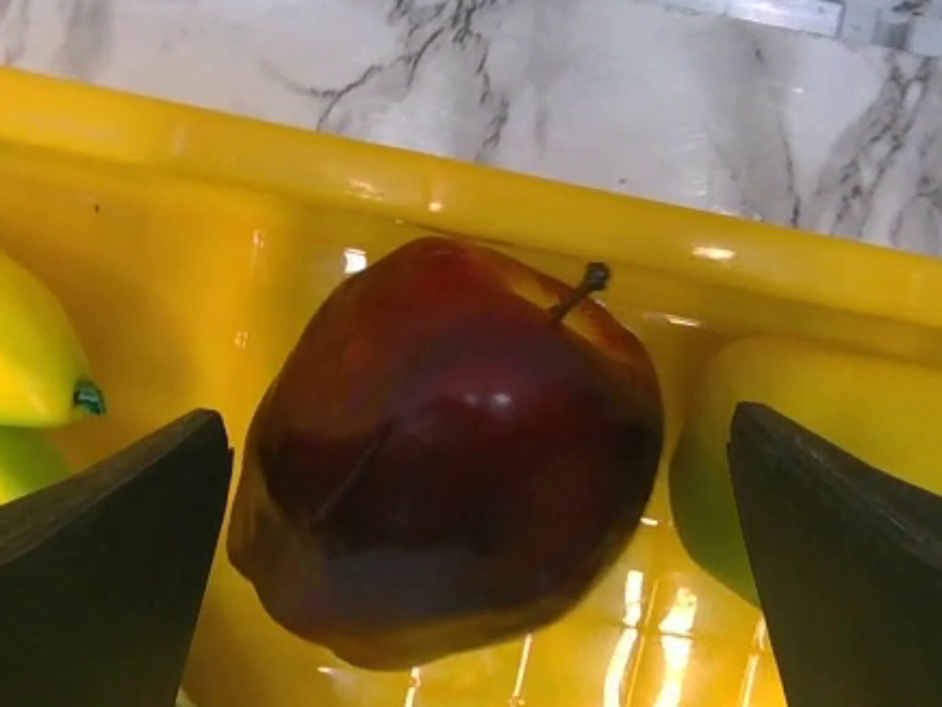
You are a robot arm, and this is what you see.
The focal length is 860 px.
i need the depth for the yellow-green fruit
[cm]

approximately 14.2 cm

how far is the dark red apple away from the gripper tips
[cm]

approximately 1.8 cm

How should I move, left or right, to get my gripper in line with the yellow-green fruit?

right

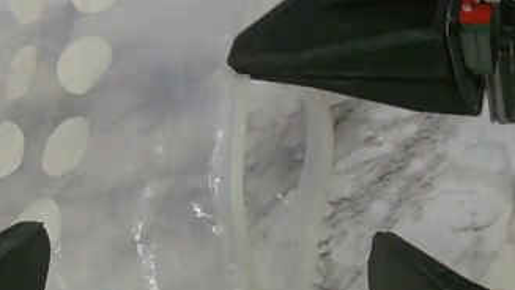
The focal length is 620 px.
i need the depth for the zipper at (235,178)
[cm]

approximately 21.4 cm

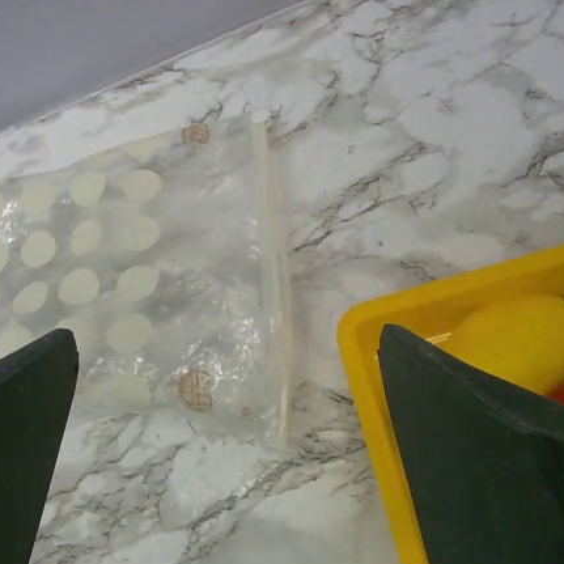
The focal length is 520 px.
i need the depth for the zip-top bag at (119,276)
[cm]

approximately 36.3 cm

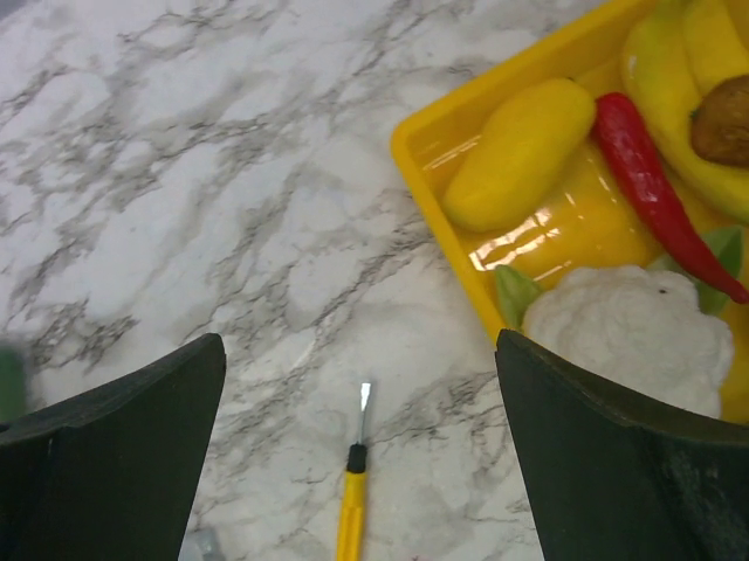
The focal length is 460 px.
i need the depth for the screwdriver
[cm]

approximately 34.2 cm

